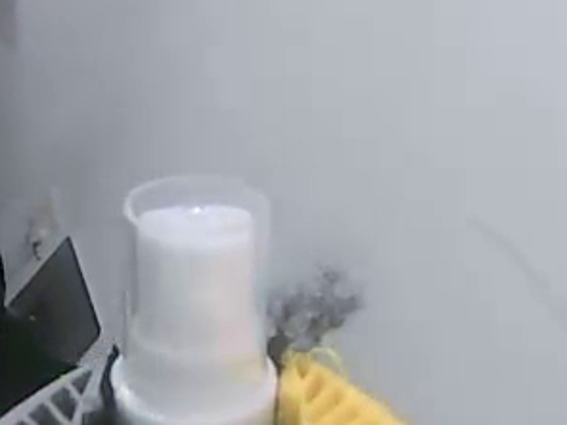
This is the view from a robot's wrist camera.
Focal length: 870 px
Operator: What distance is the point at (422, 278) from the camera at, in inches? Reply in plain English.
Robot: From where the picture was taken, the point at (422, 278) is about 38.2 inches away.
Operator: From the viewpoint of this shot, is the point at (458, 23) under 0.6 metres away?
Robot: no
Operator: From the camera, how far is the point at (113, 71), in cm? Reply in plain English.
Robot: The point at (113, 71) lies at roughly 156.9 centimetres from the camera.
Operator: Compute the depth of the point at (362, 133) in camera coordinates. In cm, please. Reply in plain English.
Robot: From the lens, the point at (362, 133) is about 109.8 centimetres away.
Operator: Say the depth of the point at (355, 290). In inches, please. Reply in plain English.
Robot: From where the picture was taken, the point at (355, 290) is about 40.7 inches away.
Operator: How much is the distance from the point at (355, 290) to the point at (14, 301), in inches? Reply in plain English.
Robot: The point at (355, 290) and the point at (14, 301) are 33.6 inches apart.
